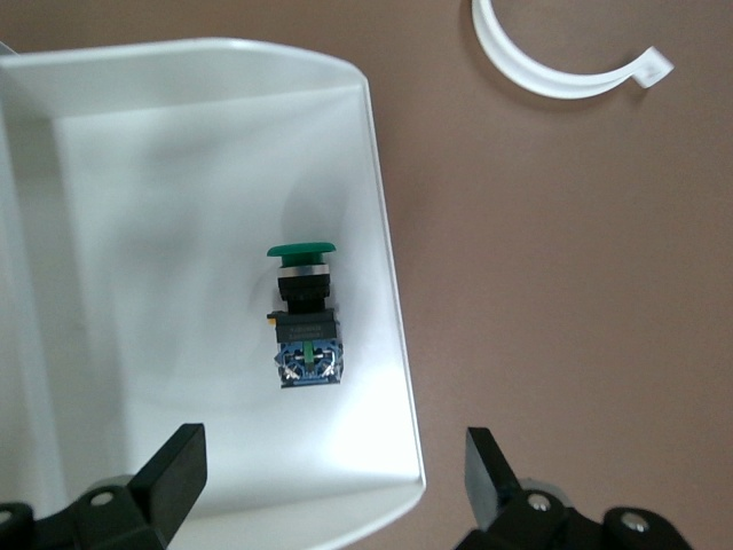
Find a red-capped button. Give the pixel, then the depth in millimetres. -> not in frame
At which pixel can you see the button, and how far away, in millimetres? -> (304, 315), 245 mm
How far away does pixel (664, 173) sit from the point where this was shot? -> roughly 367 mm
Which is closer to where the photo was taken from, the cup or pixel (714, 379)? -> no cup in this image
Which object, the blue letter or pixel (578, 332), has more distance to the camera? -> not in the image
